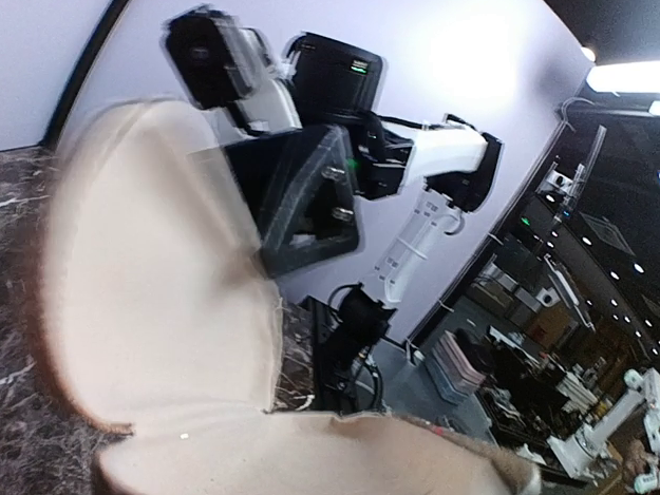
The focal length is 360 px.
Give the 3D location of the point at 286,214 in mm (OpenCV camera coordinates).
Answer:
(-16, -12, 137)

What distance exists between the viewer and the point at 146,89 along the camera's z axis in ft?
2.17

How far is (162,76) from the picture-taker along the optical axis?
0.66 metres

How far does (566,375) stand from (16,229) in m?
4.50

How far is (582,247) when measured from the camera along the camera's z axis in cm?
506.0

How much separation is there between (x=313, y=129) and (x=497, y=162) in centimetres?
37.2

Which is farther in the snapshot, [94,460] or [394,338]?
[394,338]

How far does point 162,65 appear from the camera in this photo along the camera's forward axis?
2.126ft

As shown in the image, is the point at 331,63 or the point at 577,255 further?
the point at 577,255

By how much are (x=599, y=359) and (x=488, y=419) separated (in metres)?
4.88

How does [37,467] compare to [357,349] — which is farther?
[357,349]

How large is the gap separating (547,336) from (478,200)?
513.4cm

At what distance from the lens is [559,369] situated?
129.03 inches

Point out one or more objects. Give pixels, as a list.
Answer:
- case (148,311)

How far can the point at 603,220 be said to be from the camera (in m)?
4.36

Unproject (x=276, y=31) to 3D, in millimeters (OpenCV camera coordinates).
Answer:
(-106, -439, 642)

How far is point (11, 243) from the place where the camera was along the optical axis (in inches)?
13.47

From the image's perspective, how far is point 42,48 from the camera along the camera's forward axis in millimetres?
458
